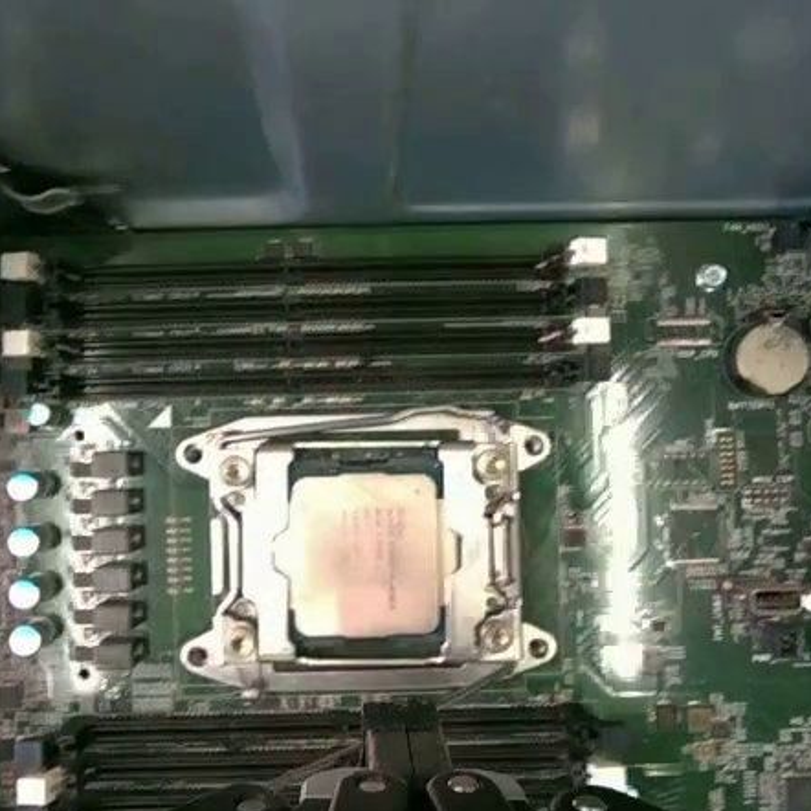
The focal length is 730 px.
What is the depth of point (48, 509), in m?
0.20
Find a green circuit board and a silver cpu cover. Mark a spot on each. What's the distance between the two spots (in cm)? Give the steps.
Green circuit board: pixel (690, 499), depth ~ 20.3 cm
Silver cpu cover: pixel (366, 558), depth ~ 19.4 cm
Offset across the image ~ 9.2 cm
Depth offset = 20.3 - 19.4 = 0.9 cm
Straight-line distance = sqrt(offset across the image**2 + depth offset**2) = sqrt(9.2**2 + 0.9**2) = 9.2 cm
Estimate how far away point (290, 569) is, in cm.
19.5
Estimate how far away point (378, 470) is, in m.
0.20
